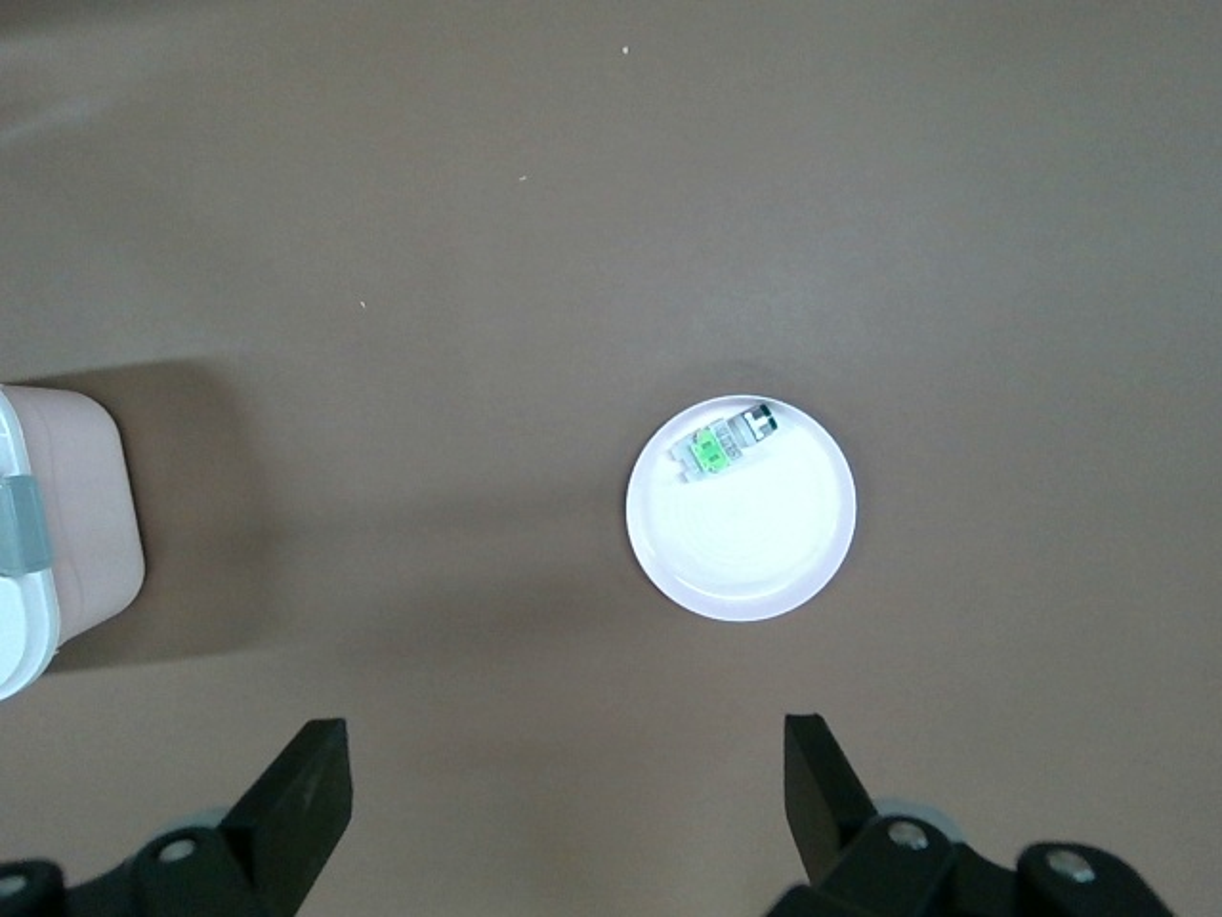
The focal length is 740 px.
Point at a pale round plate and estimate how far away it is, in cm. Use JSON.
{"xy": [745, 543], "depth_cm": 61.3}
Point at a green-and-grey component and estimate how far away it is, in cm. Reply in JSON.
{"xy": [715, 447], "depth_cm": 57.8}
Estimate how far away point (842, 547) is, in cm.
59.5
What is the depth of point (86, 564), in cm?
56.0
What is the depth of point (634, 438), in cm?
61.1
